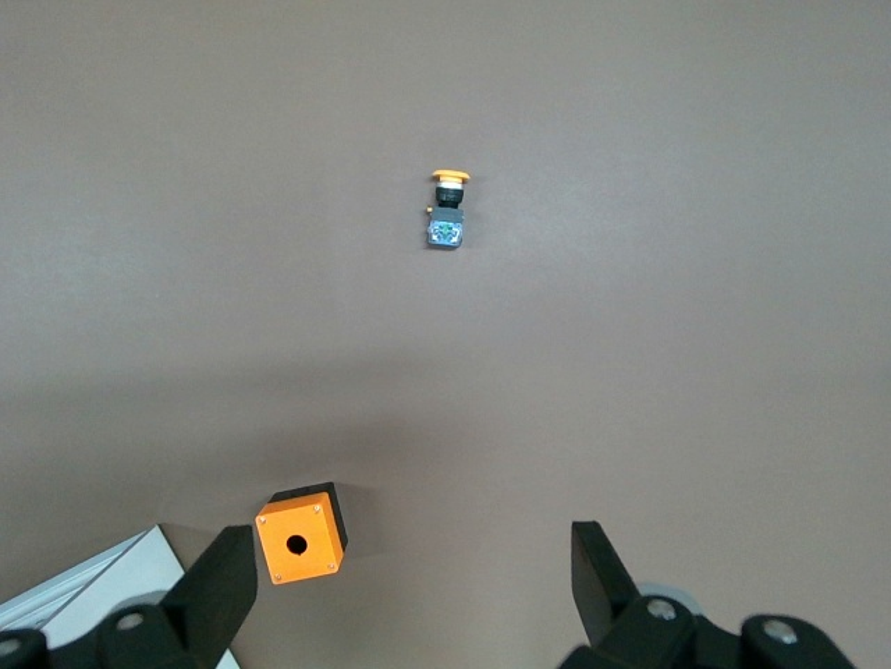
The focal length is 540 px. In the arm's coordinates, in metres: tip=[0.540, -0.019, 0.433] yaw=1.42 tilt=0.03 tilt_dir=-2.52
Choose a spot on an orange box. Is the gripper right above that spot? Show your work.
Orange box: pixel (301, 530)
Going straight down, the gripper lands at: (444, 353)
Error right in the image ≈ -0.151 m
Error up in the image ≈ -0.177 m
Image right, in the arm's axes = (cos(yaw), sin(yaw)) = (cos(1.42), sin(1.42)) = (0.150, 0.989)
Image up, in the arm's axes = (-sin(yaw), cos(yaw)) = (-0.989, 0.150)
Move = error right × image right + error up × image up = -0.151 × (0.150, 0.989) + (-0.177) × (-0.989, 0.150) = (0.152, -0.176) m
New position = tip + move = (0.540, -0.019) + (0.152, -0.176) = (0.692, -0.195) m
Distance to move = √(0.152² + (-0.176)²) = 0.233 m
Lined up (within 0.02 m)? 0.233 ≥ 0.02, so no
